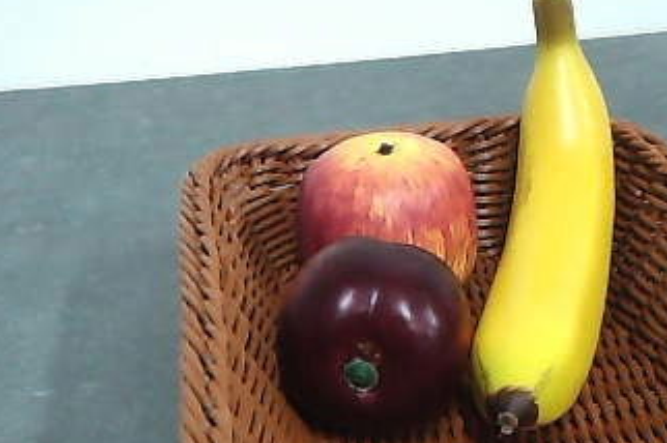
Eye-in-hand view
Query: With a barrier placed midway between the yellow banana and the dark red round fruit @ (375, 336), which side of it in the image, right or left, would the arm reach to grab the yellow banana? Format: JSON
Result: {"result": "right"}
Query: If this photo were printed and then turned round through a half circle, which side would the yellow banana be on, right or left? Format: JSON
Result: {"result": "left"}
